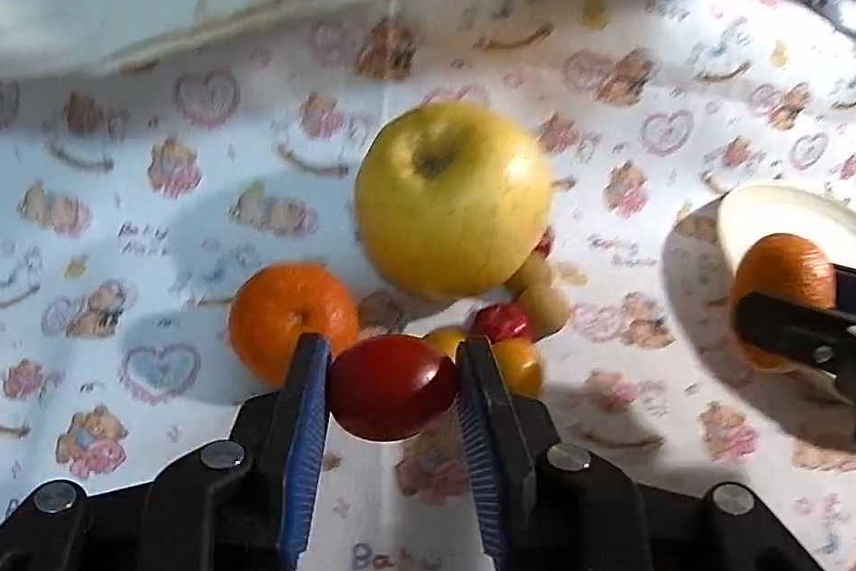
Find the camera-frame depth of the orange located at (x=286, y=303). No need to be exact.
around 20cm
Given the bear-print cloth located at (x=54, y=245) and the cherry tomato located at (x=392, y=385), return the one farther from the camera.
the bear-print cloth
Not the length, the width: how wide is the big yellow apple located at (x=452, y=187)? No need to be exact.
around 8cm
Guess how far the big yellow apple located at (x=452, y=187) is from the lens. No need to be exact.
around 21cm
